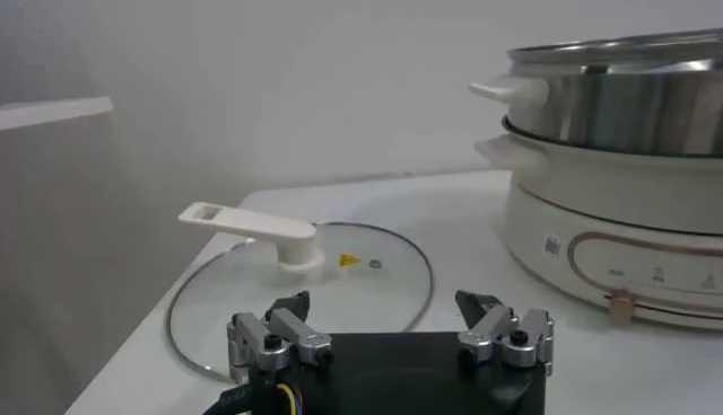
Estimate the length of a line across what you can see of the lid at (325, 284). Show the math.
True span ≈ 28.3 cm
Edges: (166, 330), (425, 257)
Span in the image = √((425 - 166)² + (330 - 257)²) = 269 px
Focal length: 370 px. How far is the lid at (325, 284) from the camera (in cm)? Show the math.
Depth = focal length × true span / span in the image = 370 × 28.3 / 269 = 38.9 cm
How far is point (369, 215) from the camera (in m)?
0.572
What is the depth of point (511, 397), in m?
0.132
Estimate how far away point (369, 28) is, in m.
0.621
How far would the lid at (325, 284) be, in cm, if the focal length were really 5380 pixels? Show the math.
Depth = focal length × true span / span in the image = 5380 × 28.3 / 269 = 566.0 cm
